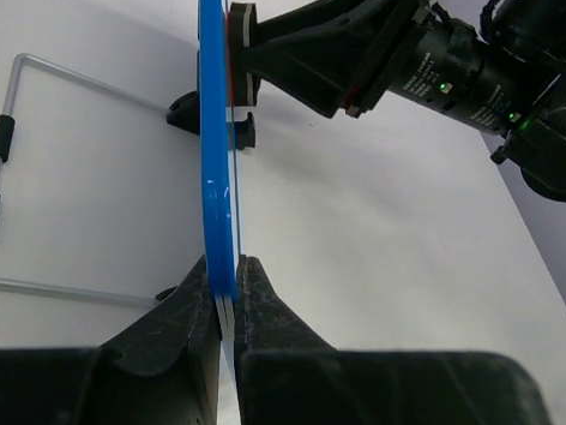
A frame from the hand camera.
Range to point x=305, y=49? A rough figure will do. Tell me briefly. Measured from the camera, point x=305, y=49 is 31cm away.
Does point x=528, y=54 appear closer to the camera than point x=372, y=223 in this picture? Yes.
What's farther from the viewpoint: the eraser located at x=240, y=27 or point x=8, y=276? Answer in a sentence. Depth comparison of the eraser located at x=240, y=27 and point x=8, y=276: the farther is the eraser located at x=240, y=27.
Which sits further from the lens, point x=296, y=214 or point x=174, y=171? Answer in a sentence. Of the two, point x=174, y=171 and point x=296, y=214, the farther is point x=296, y=214.
